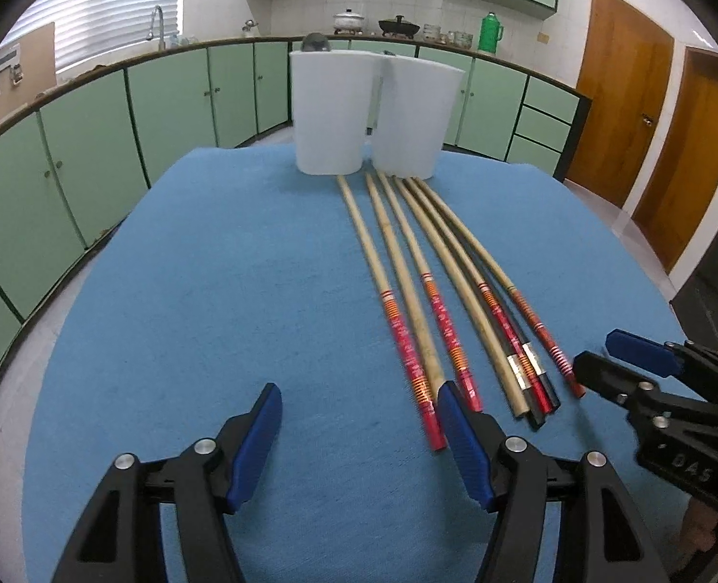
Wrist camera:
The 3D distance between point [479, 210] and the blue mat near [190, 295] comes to 0.249 m.
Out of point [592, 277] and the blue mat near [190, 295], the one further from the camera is point [592, 277].
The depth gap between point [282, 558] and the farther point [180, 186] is 0.186 m.
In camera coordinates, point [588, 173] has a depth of 1.931 m.
